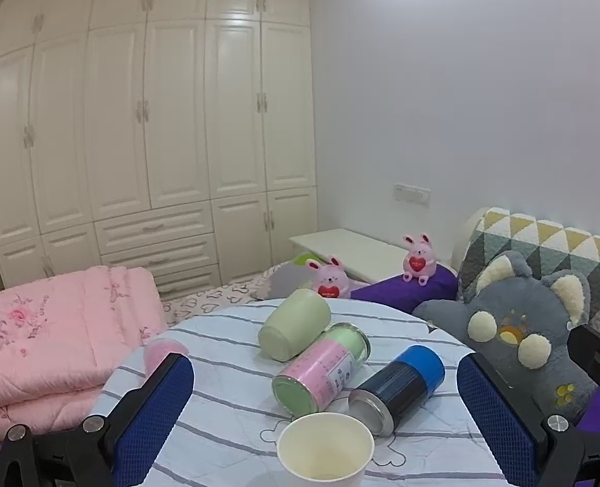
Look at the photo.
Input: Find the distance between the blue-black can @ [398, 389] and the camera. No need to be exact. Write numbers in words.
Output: Twenty-nine centimetres.
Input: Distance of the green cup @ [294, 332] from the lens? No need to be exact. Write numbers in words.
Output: Forty-four centimetres.
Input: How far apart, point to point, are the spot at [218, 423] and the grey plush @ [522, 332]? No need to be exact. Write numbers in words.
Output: Seventy-seven centimetres.
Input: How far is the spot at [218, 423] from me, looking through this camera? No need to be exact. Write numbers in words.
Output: Thirty-three centimetres.
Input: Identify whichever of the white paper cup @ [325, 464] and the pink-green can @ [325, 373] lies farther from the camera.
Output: The pink-green can.
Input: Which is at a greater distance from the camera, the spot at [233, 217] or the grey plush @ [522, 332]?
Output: The spot at [233, 217].
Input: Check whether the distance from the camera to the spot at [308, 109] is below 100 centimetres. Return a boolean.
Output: False
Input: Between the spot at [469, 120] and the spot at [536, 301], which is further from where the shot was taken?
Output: The spot at [469, 120].
